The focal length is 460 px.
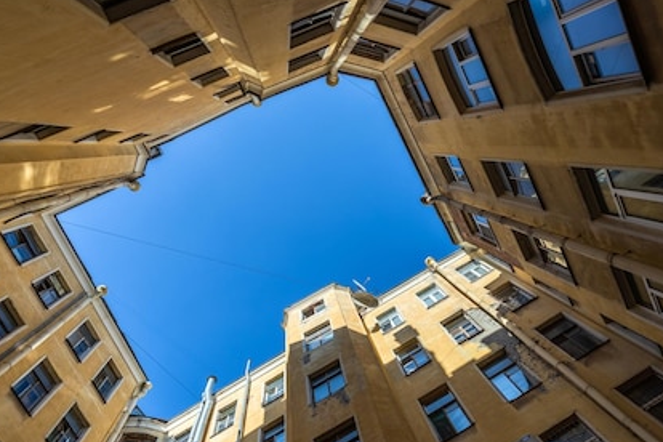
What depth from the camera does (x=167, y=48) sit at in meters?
11.8

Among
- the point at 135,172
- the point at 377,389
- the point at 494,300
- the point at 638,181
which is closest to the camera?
the point at 638,181

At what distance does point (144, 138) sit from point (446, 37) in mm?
14141

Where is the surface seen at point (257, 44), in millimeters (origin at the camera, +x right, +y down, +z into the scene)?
(-1892, -4651, 12754)

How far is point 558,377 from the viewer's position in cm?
1261

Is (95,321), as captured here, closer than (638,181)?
No

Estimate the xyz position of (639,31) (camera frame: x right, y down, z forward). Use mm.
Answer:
(4705, -2879, 6706)

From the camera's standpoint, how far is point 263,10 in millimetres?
10713

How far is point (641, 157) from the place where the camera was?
7.62 meters

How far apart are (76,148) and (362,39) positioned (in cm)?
1064

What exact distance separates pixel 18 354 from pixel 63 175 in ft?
24.9

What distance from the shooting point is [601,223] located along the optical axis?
9.77m

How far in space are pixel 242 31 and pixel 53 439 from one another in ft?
59.1

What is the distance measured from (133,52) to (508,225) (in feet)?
37.0

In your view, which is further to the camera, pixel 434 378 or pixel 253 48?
pixel 434 378

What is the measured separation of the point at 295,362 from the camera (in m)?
18.6

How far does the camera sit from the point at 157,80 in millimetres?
13153

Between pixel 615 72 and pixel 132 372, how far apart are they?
27657 millimetres

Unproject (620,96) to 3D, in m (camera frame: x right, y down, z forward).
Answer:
(4.91, -2.10, 7.43)

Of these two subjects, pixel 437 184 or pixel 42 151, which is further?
pixel 437 184

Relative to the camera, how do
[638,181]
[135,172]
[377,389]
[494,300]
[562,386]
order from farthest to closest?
[135,172], [494,300], [377,389], [562,386], [638,181]

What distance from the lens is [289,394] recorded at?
16.5 meters

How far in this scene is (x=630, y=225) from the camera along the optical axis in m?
9.10
